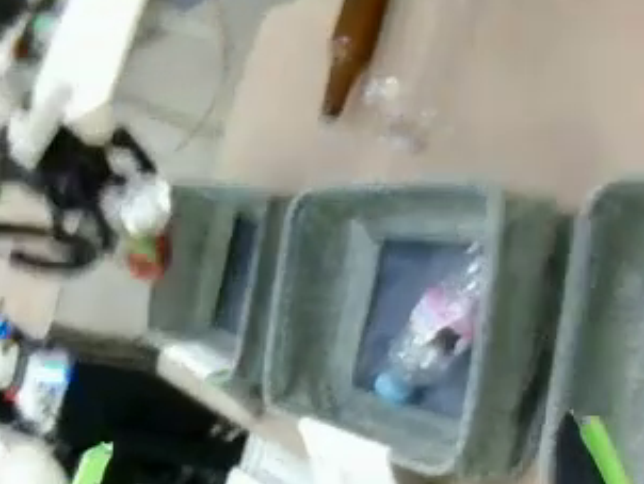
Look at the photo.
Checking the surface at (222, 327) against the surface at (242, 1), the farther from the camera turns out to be the surface at (242, 1).
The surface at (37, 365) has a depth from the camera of 80 inches.
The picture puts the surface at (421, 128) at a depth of 32 inches.
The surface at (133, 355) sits 86 inches from the camera.
